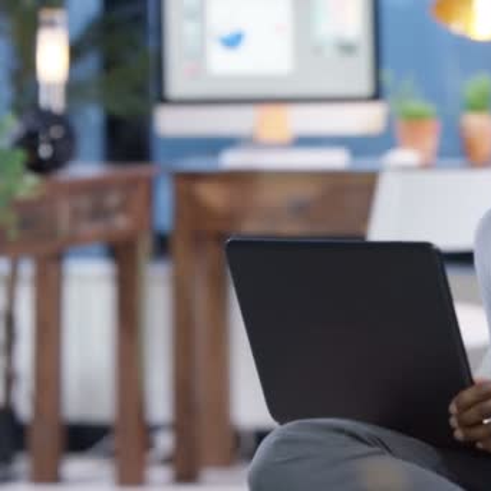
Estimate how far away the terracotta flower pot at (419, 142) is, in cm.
694.5
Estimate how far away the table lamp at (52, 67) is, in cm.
635.7
